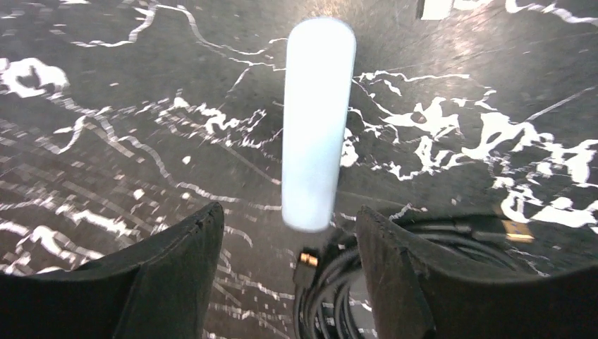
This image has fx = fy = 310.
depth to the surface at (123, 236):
23.1cm
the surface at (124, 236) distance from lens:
23.1cm
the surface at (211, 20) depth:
16.7cm
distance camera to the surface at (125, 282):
6.4cm
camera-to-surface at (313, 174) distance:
14.6cm
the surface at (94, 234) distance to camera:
23.5cm
